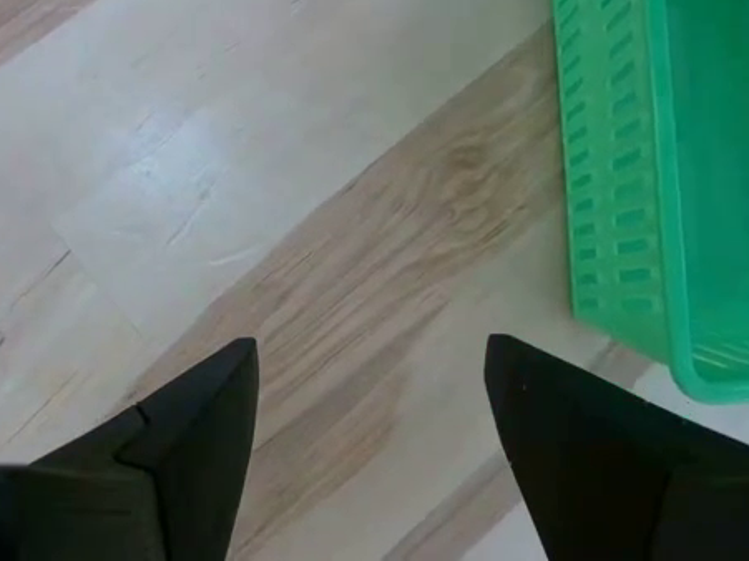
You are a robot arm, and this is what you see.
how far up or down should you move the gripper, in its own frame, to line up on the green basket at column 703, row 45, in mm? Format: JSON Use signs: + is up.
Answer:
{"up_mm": 65}
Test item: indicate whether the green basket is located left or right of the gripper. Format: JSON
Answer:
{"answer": "right"}
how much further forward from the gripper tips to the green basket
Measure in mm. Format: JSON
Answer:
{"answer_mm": 99}
